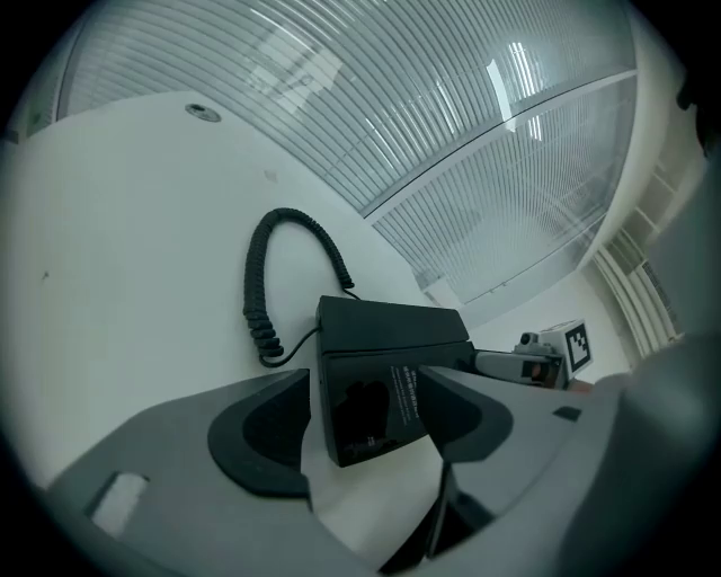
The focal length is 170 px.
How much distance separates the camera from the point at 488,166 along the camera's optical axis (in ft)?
1.305

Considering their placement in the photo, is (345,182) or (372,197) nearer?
(345,182)

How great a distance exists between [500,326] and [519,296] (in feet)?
1.432

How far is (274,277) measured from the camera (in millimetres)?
146

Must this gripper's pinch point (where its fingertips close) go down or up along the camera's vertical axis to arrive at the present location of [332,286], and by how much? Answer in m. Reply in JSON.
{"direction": "up", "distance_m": 0.055}

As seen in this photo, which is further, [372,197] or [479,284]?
[479,284]

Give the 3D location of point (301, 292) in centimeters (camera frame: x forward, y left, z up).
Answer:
(16.7, 6.1, -0.5)

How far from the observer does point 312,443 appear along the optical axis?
0.357ft

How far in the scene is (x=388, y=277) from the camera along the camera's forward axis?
0.386 metres

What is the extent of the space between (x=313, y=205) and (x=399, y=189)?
0.272 m

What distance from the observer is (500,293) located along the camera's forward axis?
3.850ft

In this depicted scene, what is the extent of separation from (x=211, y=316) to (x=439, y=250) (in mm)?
766

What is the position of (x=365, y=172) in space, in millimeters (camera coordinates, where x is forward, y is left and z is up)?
(400, -11, 304)

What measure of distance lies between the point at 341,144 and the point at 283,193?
0.798ft

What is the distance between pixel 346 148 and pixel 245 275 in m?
0.395

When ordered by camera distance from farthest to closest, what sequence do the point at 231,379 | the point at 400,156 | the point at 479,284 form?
the point at 479,284, the point at 400,156, the point at 231,379

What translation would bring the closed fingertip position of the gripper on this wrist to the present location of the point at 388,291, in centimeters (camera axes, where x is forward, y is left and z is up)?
(23.9, -4.7, 4.6)

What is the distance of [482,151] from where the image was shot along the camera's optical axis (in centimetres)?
36.0

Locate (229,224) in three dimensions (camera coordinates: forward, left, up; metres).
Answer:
(0.127, 0.121, 0.058)

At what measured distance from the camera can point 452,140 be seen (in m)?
0.340

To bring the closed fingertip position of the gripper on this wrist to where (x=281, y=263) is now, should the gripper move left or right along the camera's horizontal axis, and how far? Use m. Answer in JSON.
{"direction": "left", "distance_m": 0.088}

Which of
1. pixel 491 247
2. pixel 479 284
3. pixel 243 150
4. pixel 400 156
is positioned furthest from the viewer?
pixel 479 284

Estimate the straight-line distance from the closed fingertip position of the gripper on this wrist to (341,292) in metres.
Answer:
0.127

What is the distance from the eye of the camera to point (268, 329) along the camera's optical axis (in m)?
0.116

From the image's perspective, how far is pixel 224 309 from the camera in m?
0.108

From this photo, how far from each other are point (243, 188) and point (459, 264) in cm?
89.5

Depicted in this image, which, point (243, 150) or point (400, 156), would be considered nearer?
point (243, 150)
